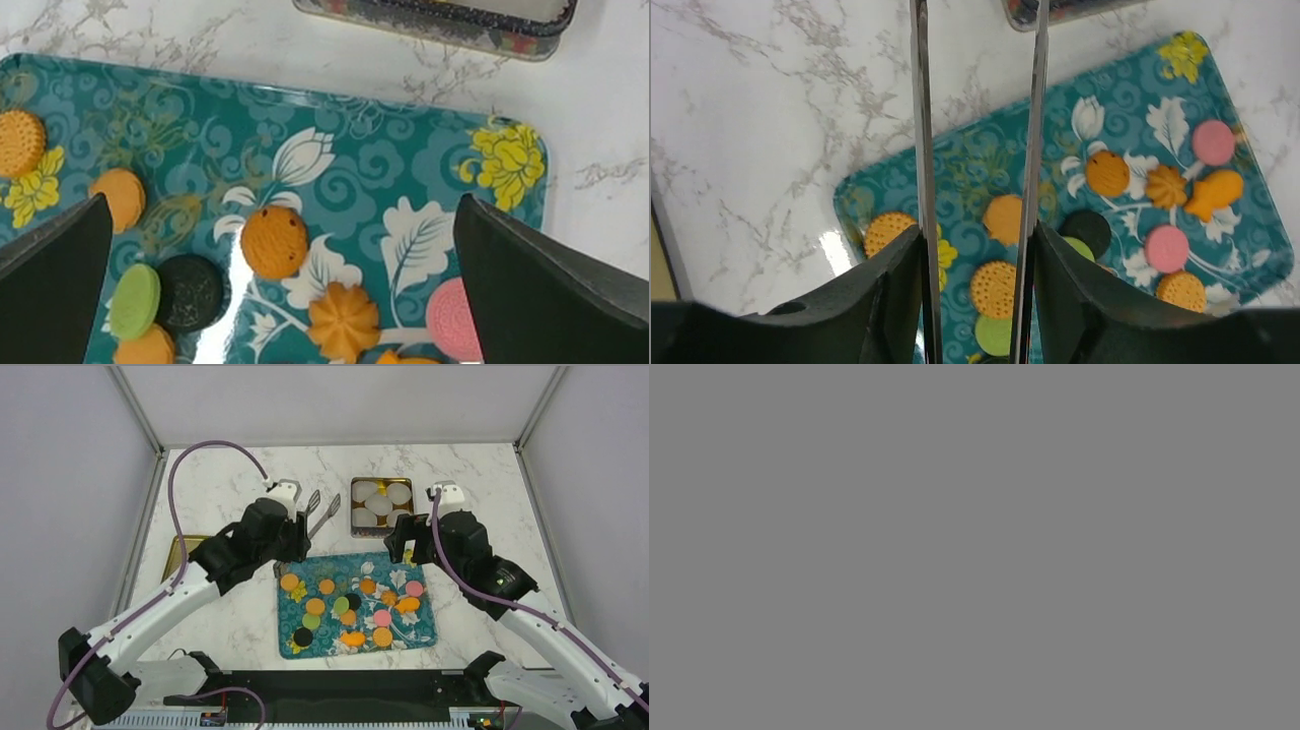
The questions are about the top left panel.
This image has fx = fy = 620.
<question>How far off is the cookies at (341,322) from whoever took this picture? A rough figure will do.</question>
<answer>14 in</answer>
<question>More than 3.9 in wide: is that true of the cookies at (341,322)? (yes/no)</question>
<answer>no</answer>
